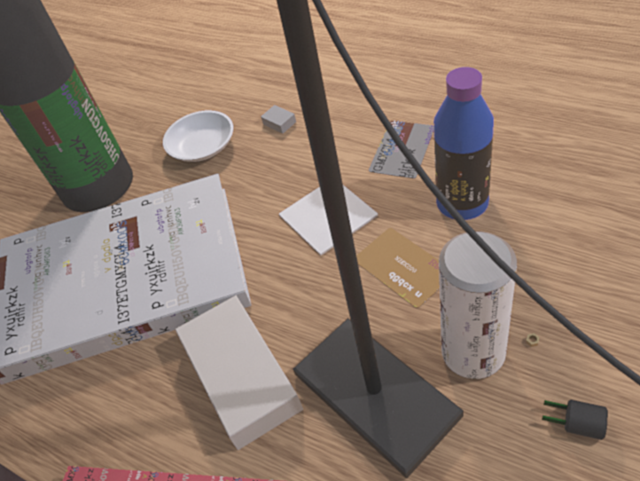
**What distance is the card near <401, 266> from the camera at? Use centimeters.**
61.0 centimetres

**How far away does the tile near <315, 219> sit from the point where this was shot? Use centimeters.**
66.3 centimetres

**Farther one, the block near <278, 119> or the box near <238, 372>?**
The block

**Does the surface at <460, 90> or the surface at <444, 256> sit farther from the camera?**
The surface at <460, 90>

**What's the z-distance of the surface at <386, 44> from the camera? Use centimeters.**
84.3 centimetres

